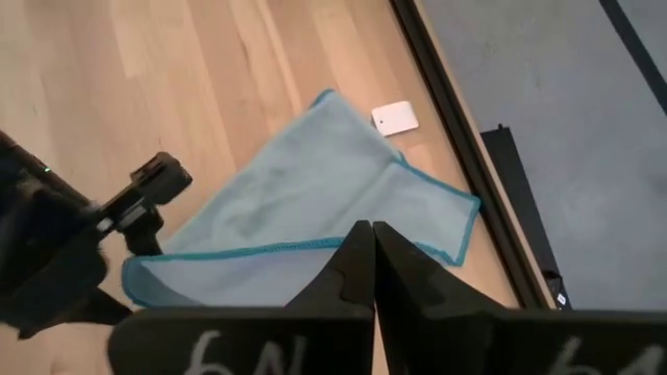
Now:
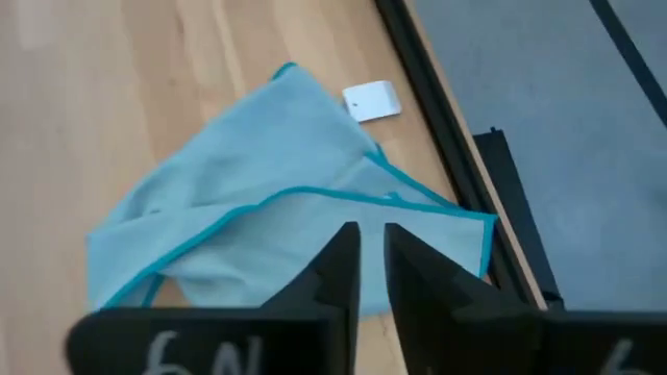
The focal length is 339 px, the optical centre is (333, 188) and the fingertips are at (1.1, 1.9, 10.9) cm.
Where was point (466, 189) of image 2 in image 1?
[478, 183]
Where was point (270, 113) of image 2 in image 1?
[313, 132]
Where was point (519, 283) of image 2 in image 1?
[522, 261]
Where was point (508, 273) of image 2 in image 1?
[512, 250]
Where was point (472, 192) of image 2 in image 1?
[483, 185]
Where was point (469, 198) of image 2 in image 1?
[480, 189]
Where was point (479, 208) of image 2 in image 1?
[488, 198]
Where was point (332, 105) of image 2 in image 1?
[363, 124]
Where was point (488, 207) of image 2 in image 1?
[495, 197]
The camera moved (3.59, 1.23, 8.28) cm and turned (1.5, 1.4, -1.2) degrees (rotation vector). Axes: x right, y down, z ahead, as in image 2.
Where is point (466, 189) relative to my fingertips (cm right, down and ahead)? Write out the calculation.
Same point in image 1: (478, 183)
Lens distortion: small
Corrected for the turn = (478, 183) rotated by (-1.5, -1.4, 1.2) degrees = (468, 195)
Disparity in y = 195 - 189 = 6 px, too small to triangulate
Depth by eye ≈ 29.4 cm
Right of the camera = (x - centre x) * depth / focal length = (466 - 333) * 29.4 / 339 = 11.5 cm
Down from the camera = (y - centre y) * depth / focal length = (189 - 188) * 29.4 / 339 = 0.1 cm
From the fingertips = (right, down, depth) - fingertips = (11.5, 0.1, 29.4) - (1.1, 1.9, 10.9) = (10.4, -1.8, 18.5) cm
Between the fingers? no
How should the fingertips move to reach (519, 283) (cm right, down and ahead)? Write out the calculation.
Same point in image 1: (522, 261)
Lens distortion: small
Corrected for the turn = (522, 261) rotated by (-1.5, -1.4, 1.2) degrees = (511, 273)
Disparity in y = 273 - 283 = -10 px
Pixels from centre = 273 - 188 = 85 px
Depth = (focal length * move down - pixels from centre * move ahead) / disparity = (339 * 1.23 - 85 * 8.28) / (-10) = (416.97 - 703.8) / (-10) = -286.83 / (-10) = 28.7 cm
Right of the camera ≈ 15.9 cm
Down from the camera ≈ 8.2 cm
From the fingertips = (right, down, depth) - fingertips = (15.9, 8.2, 28.7) - (1.1, 1.9, 10.9) = (14.8, 6.3, 17.8) cm
Between the fingers? no
